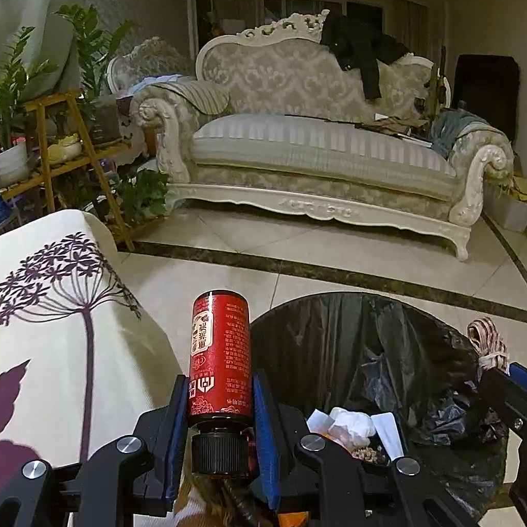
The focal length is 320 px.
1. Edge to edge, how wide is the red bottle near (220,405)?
~0.021 metres
